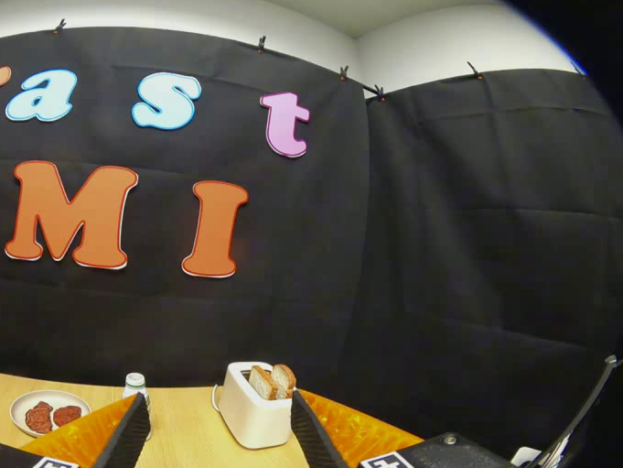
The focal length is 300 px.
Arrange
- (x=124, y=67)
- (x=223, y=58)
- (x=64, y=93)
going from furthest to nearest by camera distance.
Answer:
(x=223, y=58) > (x=124, y=67) > (x=64, y=93)

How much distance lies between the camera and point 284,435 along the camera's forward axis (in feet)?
1.536

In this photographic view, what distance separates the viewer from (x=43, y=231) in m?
0.511

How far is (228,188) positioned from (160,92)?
15.78 inches

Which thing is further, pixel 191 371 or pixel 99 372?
pixel 191 371

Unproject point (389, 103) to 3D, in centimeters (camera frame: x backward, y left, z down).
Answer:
(-118.8, -40.3, -66.5)

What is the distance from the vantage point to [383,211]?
1.095 metres

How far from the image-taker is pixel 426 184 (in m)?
0.990

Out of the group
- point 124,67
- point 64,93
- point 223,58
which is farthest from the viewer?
point 223,58

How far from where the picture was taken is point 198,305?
2.522 feet

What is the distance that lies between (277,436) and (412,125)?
4.038 ft

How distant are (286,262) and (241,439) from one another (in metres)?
0.615

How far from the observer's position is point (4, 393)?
0.960 ft

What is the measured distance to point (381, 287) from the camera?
39.68 inches

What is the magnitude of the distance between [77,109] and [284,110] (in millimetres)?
681

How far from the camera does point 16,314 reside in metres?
0.454

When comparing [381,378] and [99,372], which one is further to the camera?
[381,378]

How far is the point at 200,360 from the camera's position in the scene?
767 mm

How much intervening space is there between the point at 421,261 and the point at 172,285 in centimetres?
78.1

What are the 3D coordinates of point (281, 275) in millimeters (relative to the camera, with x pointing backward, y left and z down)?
(-926, 95, 149)

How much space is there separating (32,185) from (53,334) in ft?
1.589

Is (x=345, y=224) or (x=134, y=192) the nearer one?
(x=134, y=192)

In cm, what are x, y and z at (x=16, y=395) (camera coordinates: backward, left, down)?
(-31.6, 66.3, 43.6)
